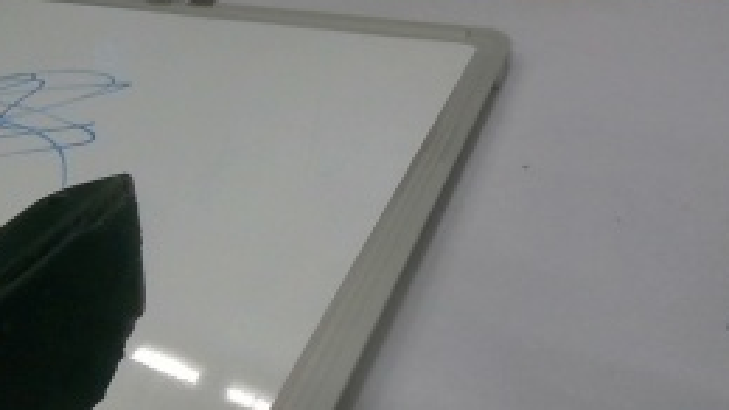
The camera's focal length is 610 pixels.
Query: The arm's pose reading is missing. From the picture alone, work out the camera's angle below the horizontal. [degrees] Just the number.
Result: 41
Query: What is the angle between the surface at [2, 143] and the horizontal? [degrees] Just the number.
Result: 1
